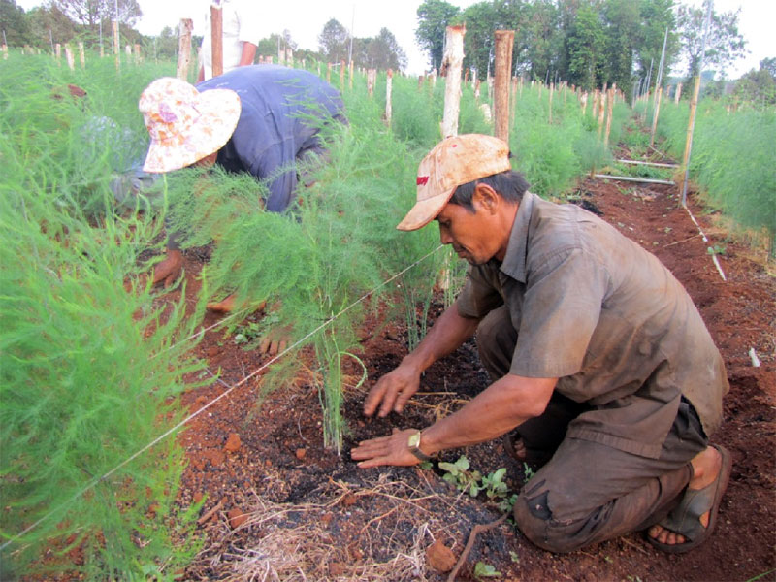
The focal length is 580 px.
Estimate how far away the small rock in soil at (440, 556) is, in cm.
183.8
